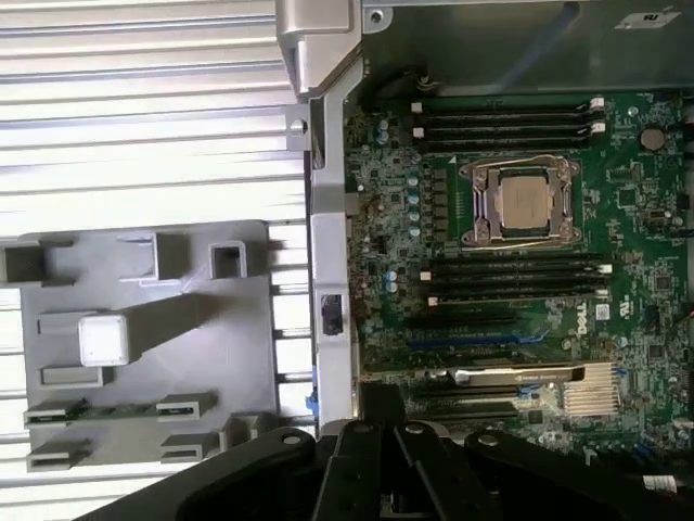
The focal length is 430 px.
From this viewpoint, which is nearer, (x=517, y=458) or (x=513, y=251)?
(x=517, y=458)

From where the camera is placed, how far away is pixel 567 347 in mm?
358

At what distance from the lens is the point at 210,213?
377 millimetres

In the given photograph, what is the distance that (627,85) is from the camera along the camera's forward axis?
1.136 ft

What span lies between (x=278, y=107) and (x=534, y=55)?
0.682 ft

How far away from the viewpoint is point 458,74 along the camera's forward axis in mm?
320

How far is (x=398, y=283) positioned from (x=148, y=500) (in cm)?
29.4

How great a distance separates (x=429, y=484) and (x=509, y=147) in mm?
331

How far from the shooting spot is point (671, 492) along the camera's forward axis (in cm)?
30.7

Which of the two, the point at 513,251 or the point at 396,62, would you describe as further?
the point at 513,251

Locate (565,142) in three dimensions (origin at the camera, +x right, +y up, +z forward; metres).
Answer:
(0.183, 0.102, 0.353)

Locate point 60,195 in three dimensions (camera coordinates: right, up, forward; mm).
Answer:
(-256, 62, 378)

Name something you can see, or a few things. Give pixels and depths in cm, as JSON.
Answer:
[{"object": "processor socket", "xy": [521, 204], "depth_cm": 35.1}, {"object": "grey holder plate", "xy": [196, 326], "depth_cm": 37.0}]

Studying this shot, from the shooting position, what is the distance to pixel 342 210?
208 millimetres

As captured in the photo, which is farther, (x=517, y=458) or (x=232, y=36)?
(x=232, y=36)

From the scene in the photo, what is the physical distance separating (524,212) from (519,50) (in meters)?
0.12

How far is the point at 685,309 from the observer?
357 millimetres

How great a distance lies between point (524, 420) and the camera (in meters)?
0.36
